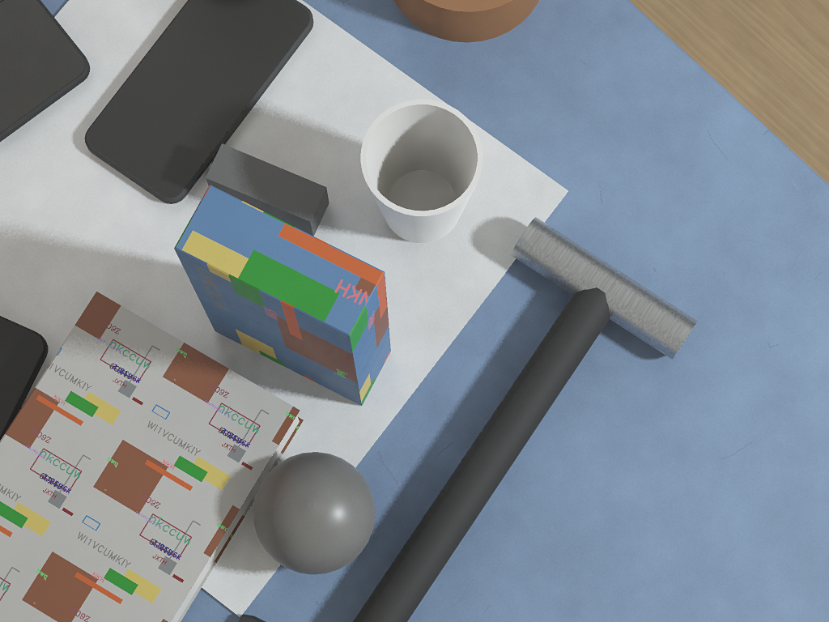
Taking depth into account, the phone at [195, 90] and the box at [287, 294] are 10.0 in apart.
Taking depth into account, the block at [269, 189] and the ball at [313, 513] are 7.7 in apart.
Taking depth into account, the spot at [74, 544] and the spot at [622, 533] are 12.0 in apart.
Taking depth into account, the spot at [190, 68] and the spot at [411, 615] are 13.6 in apart.
Taking depth into account, the spot at [427, 4] and the spot at [390, 415] are 9.4 in apart.
Measured from the camera, the ball at [313, 513] is 39.3 in away.
The estimated depth of the block at [269, 189] from the camera is 42.3 in.
